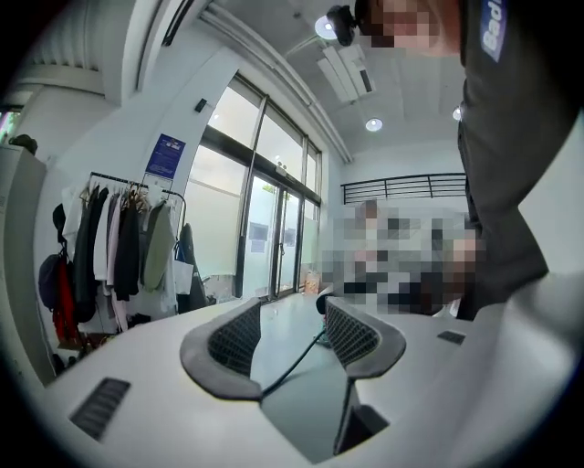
Q1. Less than 3.2 m between the lens and pixel [297, 313]? Return a boolean.
A1. true

Q2. Compute the depth of pixel [259, 238] in camera coordinates. A rough figure will do. Tell me briefly.
A2. Somewhere near 2.5 m.

Q3. Tell me which of pixel [404, 138] and pixel [234, 269] sits nearer to the lens. Tell me briefly.
A3. Pixel [234, 269], I think.

